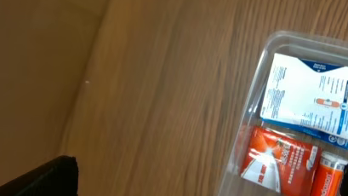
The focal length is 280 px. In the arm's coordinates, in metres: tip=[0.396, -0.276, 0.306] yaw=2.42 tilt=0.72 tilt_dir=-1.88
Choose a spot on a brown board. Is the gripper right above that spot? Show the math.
Brown board: at (4, 47)
Spot straight below the gripper: (279, 140)
Error right in the image ≈ -0.357 m
Error up in the image ≈ 0.119 m
Image right, in the arm's axes = (cos(yaw), sin(yaw)) = (cos(2.42), sin(2.42)) = (-0.751, 0.661)
Image up, in the arm's axes = (-sin(yaw), cos(yaw)) = (-0.661, -0.751)
Move = error right × image right + error up × image up = -0.357 × (-0.751, 0.661) + 0.119 × (-0.661, -0.751) = (0.189, -0.325) m
Goal = tip + move = (0.396, -0.276) + (0.189, -0.325) = (0.585, -0.601) m
Length of the move = √(0.189² + (-0.325)²) = 0.376 m
Lined up (within 0.02 m)? 0.376 ≥ 0.02, so no
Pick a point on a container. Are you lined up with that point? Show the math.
Container: at (322, 41)
Spot straight below the gripper: (279, 140)
Error right in the image ≈ 0.061 m
Error up in the image ≈ 0.135 m
Image right, in the arm's axes = (cos(yaw), sin(yaw)) = (cos(2.42), sin(2.42)) = (-0.751, 0.661)
Image up, in the arm's axes = (-sin(yaw), cos(yaw)) = (-0.661, -0.751)
Move = error right × image right + error up × image up = 0.061 × (-0.751, 0.661) + 0.135 × (-0.661, -0.751) = (-0.135, -0.061) m
Goal = tip + move = (0.396, -0.276) + (-0.135, -0.061) = (0.261, -0.337) m
Length of the move = √((-0.135)² + (-0.061)²) = 0.148 m
Lined up (within 0.02 m)? 0.148 ≥ 0.02, so no
